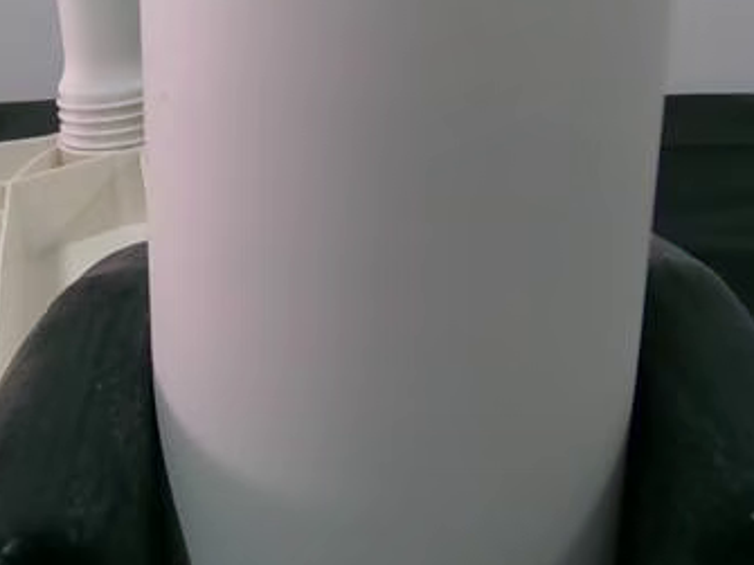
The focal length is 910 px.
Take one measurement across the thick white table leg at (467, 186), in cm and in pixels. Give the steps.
Physical size ~ 3.5 cm
Endpoints: (149, 186), (651, 186)
Size in the image = 651 - 149 = 502 px
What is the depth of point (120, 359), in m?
0.066
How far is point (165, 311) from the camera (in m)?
0.064
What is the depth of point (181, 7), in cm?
6.1
